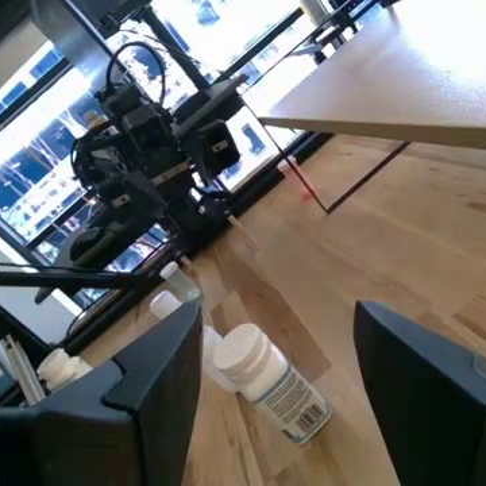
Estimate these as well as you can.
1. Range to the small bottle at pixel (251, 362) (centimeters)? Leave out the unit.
28.3
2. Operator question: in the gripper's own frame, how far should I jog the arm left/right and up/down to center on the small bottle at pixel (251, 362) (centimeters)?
left 0.5, down 11.5
